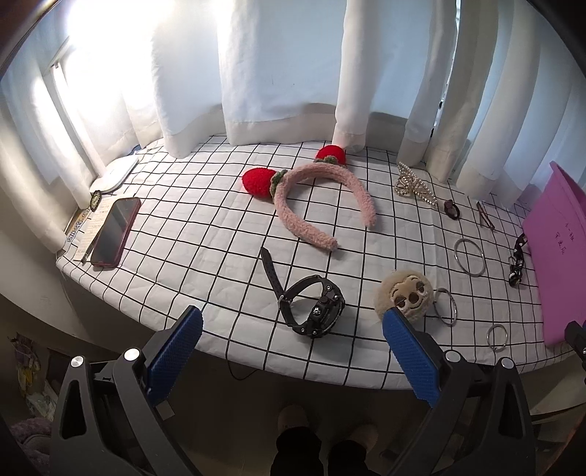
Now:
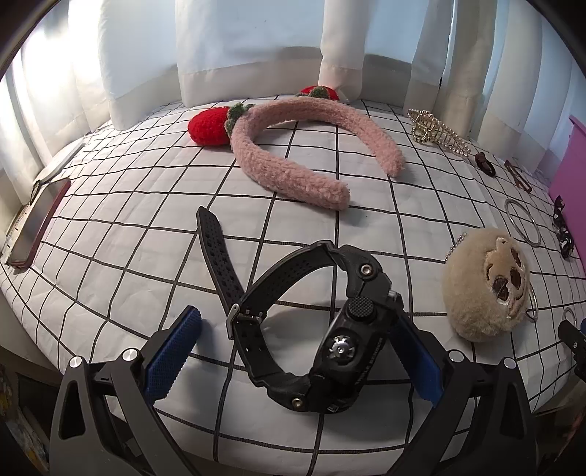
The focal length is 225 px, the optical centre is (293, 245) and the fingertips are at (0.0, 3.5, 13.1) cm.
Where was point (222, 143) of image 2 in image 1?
[266, 197]
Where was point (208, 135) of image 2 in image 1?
[258, 192]
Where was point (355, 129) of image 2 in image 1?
[352, 189]
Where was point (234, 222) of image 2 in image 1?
[277, 254]
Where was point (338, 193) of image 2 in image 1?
[330, 245]
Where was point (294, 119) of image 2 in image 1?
[313, 176]
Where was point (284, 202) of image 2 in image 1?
[303, 244]
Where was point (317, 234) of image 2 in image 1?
[318, 263]
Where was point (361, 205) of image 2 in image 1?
[344, 248]
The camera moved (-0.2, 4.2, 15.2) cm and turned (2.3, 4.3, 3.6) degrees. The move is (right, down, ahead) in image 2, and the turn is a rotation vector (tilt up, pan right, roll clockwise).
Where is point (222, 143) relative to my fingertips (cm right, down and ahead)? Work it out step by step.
Same point in image 1: (266, 197)
Lens distortion: too large to triangulate
Estimated depth ≈ 20.2 cm
Right of the camera ≈ -7.1 cm
Down from the camera ≈ -10.2 cm
Offset = (right, down, depth) − fingertips = (-7.1, -10.2, 20.2) − (0.0, 3.5, 13.1) = (-7.1, -13.7, 7.1) cm
Between the fingers? no
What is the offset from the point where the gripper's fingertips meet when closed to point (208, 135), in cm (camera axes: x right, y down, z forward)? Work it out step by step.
Same point in image 1: (258, 192)
Lens distortion: too large to triangulate
Estimated depth ≈ 19.2 cm
Right of the camera ≈ -8.4 cm
Down from the camera ≈ -10.8 cm
Offset = (right, down, depth) − fingertips = (-8.4, -10.8, 19.2) − (0.0, 3.5, 13.1) = (-8.4, -14.3, 6.1) cm
Between the fingers? no
